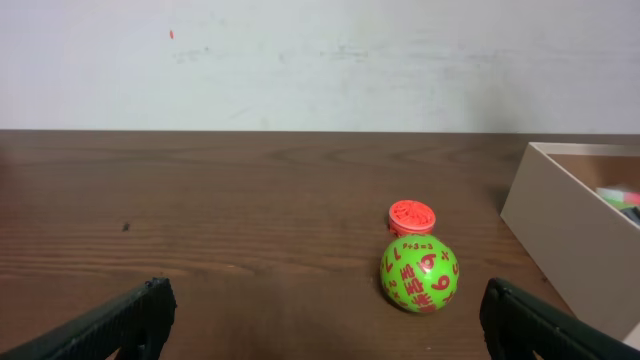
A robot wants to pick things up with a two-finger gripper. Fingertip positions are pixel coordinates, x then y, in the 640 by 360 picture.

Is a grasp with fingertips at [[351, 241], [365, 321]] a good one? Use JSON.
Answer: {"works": false, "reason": "misses"}

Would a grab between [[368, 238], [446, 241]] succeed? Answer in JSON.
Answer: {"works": false, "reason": "misses"}

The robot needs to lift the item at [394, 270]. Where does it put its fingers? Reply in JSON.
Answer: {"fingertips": [[375, 272], [462, 272]]}

